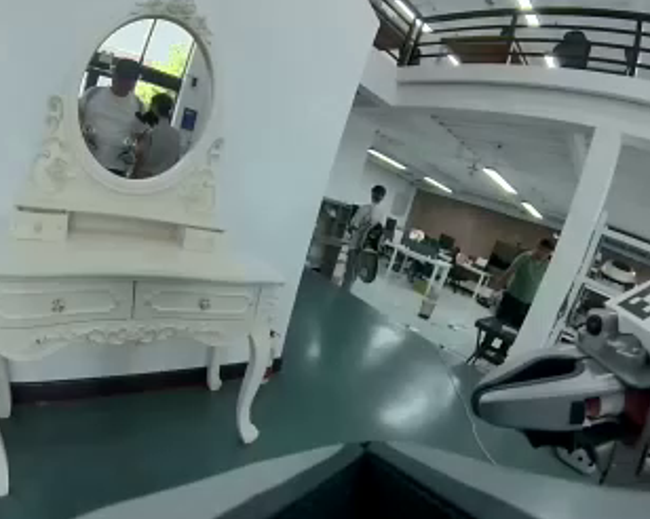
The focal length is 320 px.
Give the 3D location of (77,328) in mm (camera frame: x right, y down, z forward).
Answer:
(-758, 189, 833)

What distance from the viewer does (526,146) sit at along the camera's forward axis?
12.400 ft

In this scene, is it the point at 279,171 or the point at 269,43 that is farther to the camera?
the point at 279,171

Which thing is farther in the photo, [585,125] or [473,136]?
[473,136]

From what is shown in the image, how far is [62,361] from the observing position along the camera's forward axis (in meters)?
1.179

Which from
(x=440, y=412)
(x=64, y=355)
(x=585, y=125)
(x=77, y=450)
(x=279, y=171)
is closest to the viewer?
(x=77, y=450)

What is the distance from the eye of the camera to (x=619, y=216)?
11.131 ft

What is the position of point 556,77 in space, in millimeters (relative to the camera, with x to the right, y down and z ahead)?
(2292, -1948, 2585)

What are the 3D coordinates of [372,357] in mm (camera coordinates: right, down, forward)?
(384, 802, 2487)

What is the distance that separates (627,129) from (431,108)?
234.6 centimetres

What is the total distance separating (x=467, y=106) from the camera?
3.445 m

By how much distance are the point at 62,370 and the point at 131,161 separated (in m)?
0.971

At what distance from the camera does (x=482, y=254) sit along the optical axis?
556.6 cm

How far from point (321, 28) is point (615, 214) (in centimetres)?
449.3

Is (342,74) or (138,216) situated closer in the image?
(138,216)

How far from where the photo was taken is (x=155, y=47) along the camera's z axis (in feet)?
3.633

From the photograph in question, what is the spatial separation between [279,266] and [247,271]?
0.667 metres

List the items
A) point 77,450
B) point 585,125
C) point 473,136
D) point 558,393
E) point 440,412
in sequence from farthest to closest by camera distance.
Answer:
point 473,136 > point 585,125 > point 440,412 > point 77,450 > point 558,393

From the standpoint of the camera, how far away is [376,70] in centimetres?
387.8

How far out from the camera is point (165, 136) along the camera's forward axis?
4.156ft

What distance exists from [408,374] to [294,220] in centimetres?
148.6

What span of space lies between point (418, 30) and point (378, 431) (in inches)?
185.45

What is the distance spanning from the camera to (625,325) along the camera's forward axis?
0.617ft
